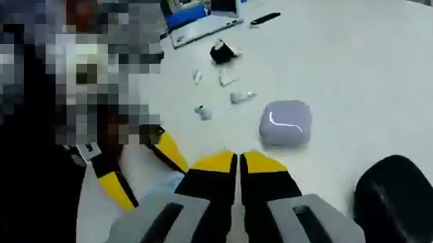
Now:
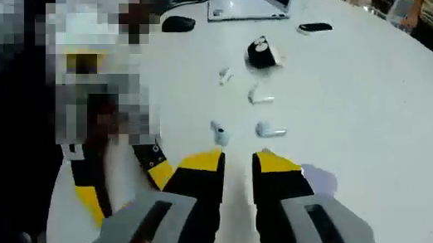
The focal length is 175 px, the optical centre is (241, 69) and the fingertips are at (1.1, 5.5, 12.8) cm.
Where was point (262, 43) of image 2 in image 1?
[219, 43]
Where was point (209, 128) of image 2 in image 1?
[194, 112]
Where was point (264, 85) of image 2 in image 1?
[229, 73]
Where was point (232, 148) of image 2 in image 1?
[216, 120]
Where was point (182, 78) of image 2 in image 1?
[164, 91]
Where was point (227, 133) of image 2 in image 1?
[208, 109]
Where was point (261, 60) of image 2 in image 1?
[222, 57]
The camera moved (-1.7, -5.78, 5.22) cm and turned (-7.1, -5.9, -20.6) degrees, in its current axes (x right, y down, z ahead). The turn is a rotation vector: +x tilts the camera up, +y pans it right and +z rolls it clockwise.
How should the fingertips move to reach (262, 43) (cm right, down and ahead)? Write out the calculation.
In image 1: (219, 43)
Lens distortion: small
Corrected for the turn = (219, 43) rotated by (7.1, 5.9, 20.6) degrees = (251, 18)
Disparity in y = 18 - 43 = -25 px
Pixels from centre = 18 - 69 = -51 px
Depth = (focal length · move down - pixels from centre · move ahead) / disparity = (175 · (-5.78) - (-51) · 5.22) / (-25) = (-1011.5 - (-266.22)) / (-25) = -745.28 / (-25) = 29.8 cm
Right of the camera = (x - centre x) · depth / focal length = (262 - 241) · 29.8 / 175 = 3.6 cm
Down from the camera = (y - centre y) · depth / focal length = (43 - 69) · 29.8 / 175 = -4.4 cm
From the fingertips = (right, down, depth) - fingertips = (3.6, -4.4, 29.8) - (1.1, 5.5, 12.8) = (2.5, -9.9, 17.0) cm
Between the fingers? no
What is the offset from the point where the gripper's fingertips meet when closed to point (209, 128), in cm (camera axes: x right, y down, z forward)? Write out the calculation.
In image 1: (194, 112)
Lens distortion: small
Corrected for the turn = (194, 112) rotated by (7.1, 5.9, 20.6) degrees = (205, 74)
Disparity in y = 74 - 128 = -54 px
Pixels from centre = 74 - 69 = 5 px
Depth = (focal length · move down - pixels from centre · move ahead) / disparity = (175 · (-5.78) - 5 · 5.22) / (-54) = (-1011.5 - 26.1) / (-54) = -1037.6 / (-54) = 19.2 cm
Right of the camera ≈ -3.7 cm
Down from the camera ≈ 6.9 cm
From the fingertips = (right, down, depth) - fingertips = (-3.7, 6.9, 19.2) - (1.1, 5.5, 12.8) = (-4.8, 1.4, 6.4) cm
Between the fingers? no
